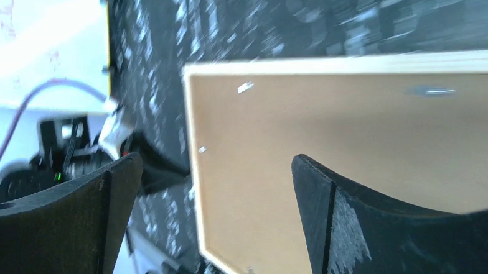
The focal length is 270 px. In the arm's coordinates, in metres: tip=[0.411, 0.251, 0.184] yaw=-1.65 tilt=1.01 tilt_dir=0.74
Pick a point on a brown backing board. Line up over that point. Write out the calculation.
Brown backing board: pixel (332, 109)
Going straight down, the gripper lands at: (352, 115)
Error right in the picture ≈ -0.020 m
Error up in the picture ≈ 0.002 m
Picture right, in the arm's axes = (cos(yaw), sin(yaw)) = (cos(-1.65), sin(-1.65)) = (-0.079, -0.997)
Picture up, in the arm's axes = (-sin(yaw), cos(yaw)) = (0.997, -0.079)
Move = error right · picture right + error up · picture up = -0.020 · (-0.079, -0.997) + 0.002 · (0.997, -0.079) = (0.004, 0.020) m
Goal = tip + move = (0.411, 0.251) + (0.004, 0.020) = (0.415, 0.271) m
Distance to move = √(0.004² + 0.020²) = 0.02040 m
Lined up already (within 0.02 m)? 0.02040 ≥ 0.02, so no
